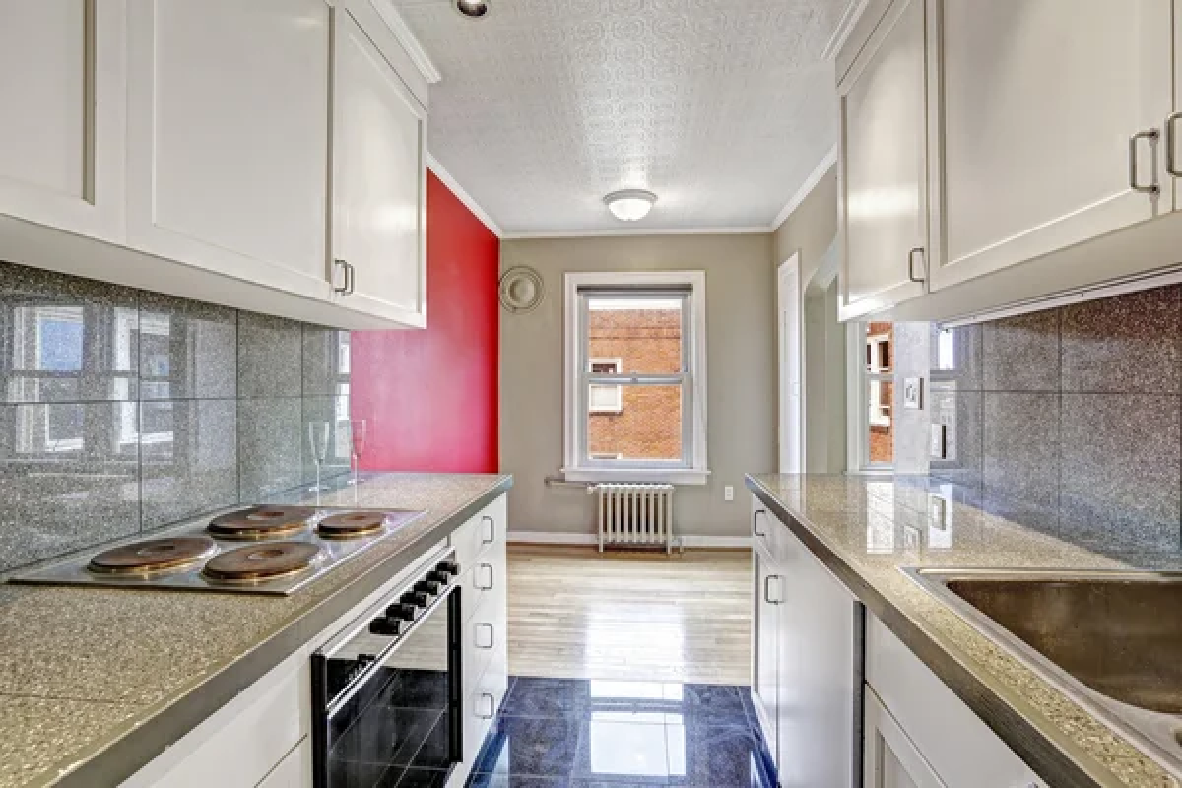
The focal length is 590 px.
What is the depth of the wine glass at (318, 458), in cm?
191.3
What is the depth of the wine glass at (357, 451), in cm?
189.0
